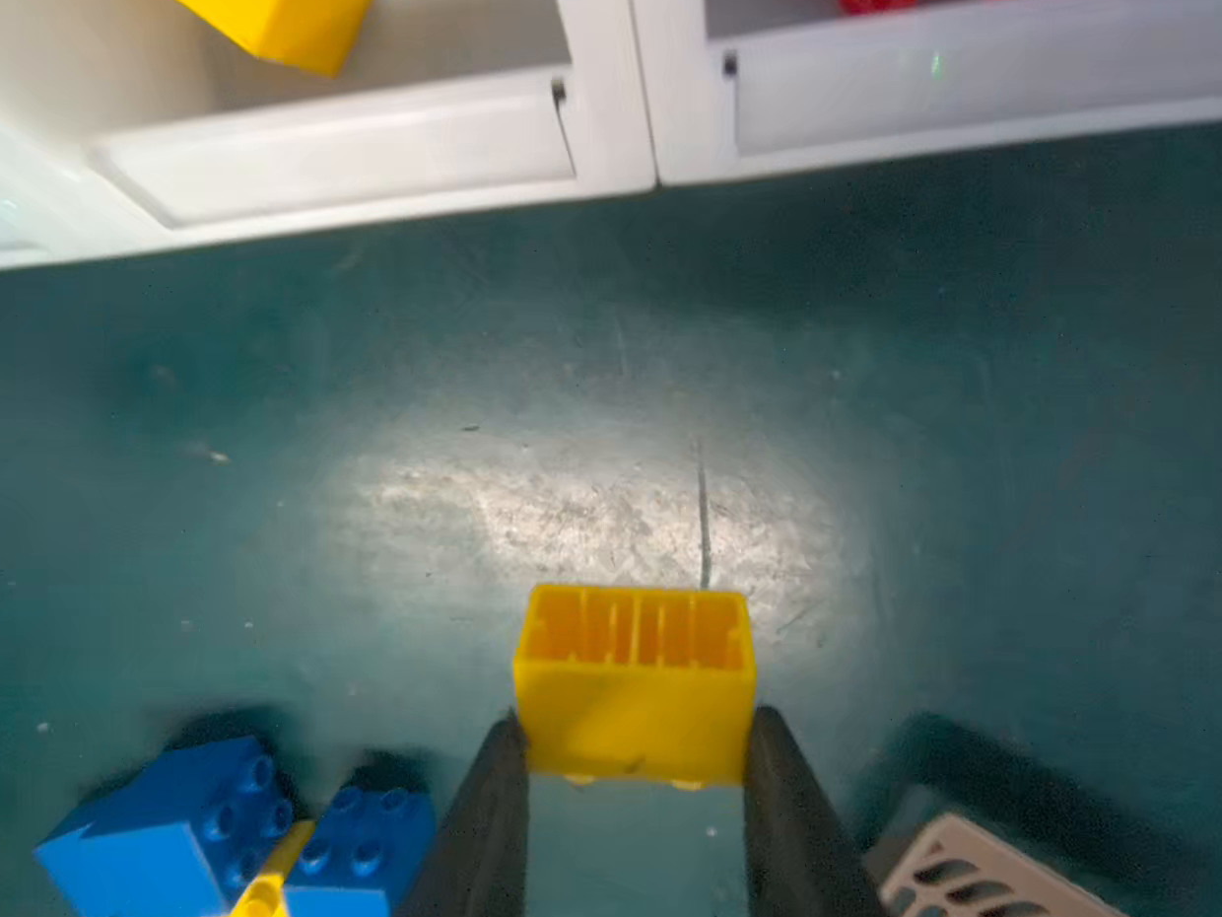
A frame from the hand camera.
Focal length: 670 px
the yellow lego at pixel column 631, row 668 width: 3.1 centimetres
